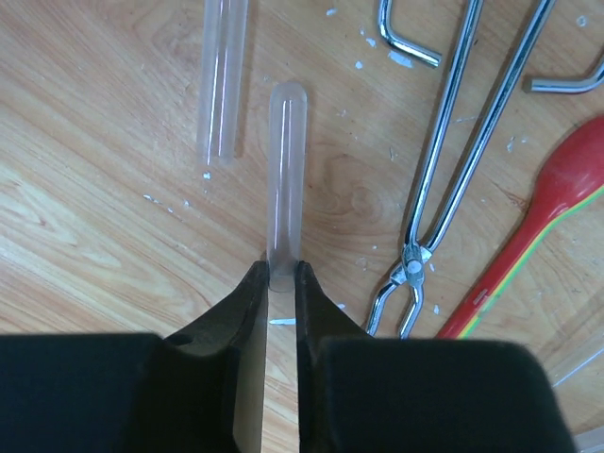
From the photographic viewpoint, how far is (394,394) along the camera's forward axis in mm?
30

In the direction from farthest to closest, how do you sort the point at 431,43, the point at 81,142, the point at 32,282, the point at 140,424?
1. the point at 32,282
2. the point at 81,142
3. the point at 431,43
4. the point at 140,424

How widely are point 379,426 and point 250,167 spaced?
0.380 ft

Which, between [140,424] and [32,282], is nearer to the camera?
[140,424]

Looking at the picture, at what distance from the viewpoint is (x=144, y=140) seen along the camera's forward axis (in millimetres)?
134

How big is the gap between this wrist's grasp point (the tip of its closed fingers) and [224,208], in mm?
35

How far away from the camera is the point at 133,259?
15.5 centimetres

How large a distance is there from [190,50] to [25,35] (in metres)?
0.056

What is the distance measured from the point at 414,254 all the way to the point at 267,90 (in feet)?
0.267

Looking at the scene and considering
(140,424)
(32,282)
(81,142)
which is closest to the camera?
(140,424)

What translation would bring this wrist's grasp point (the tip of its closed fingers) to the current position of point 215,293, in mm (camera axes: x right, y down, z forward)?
(-30, 10, 10)

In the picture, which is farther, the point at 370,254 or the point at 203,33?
the point at 370,254

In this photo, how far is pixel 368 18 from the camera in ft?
0.374

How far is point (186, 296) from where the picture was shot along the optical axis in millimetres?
161

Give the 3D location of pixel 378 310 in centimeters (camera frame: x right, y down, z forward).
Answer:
(3.3, 3.6, 15.4)

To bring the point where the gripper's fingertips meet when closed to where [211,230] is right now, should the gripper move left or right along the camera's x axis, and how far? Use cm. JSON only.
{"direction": "left", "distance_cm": 2.9}

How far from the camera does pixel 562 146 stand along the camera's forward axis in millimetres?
123

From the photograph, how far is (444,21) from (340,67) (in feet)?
0.113

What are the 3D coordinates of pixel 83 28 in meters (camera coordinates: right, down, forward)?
(-0.072, -0.065, 0.120)

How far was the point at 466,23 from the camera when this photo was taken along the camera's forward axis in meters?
0.111

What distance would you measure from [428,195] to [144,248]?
116 mm

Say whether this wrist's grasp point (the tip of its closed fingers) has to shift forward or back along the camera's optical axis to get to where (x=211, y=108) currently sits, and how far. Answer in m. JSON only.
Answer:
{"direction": "back", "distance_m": 0.021}

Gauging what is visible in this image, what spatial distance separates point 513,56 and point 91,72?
0.460 ft

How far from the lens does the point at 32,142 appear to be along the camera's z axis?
0.137 meters

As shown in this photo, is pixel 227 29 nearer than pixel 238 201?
Yes

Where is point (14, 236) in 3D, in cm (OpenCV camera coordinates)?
(-12.1, 0.5, 15.5)

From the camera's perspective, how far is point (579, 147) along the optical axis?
11.9 centimetres
